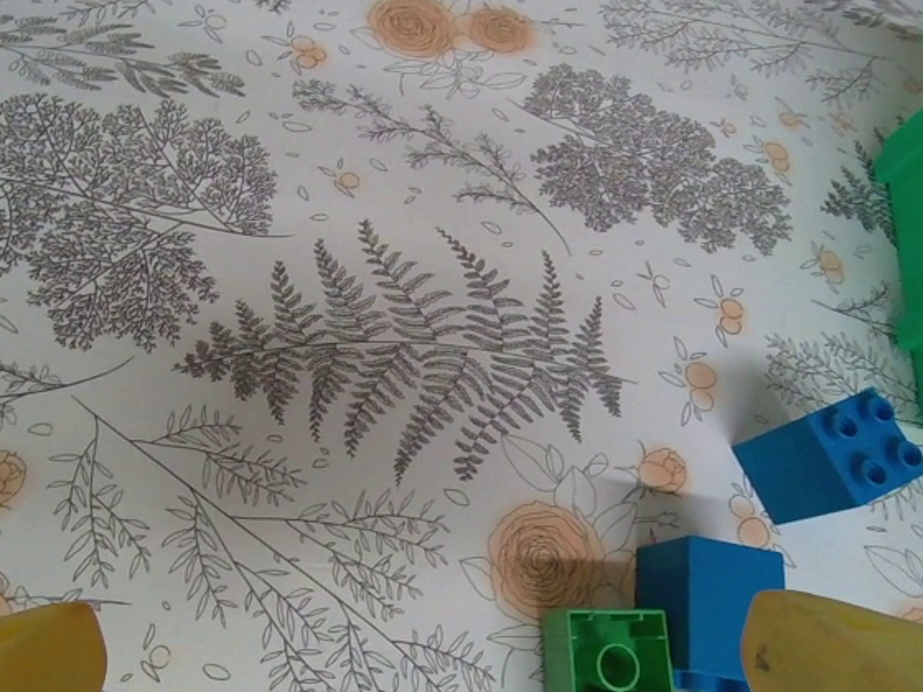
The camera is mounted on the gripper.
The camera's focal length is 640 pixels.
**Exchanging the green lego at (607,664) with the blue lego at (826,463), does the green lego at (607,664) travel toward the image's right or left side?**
right

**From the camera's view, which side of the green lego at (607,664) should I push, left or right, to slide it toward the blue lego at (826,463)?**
left

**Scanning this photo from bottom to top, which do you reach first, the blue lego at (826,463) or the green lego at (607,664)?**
the green lego

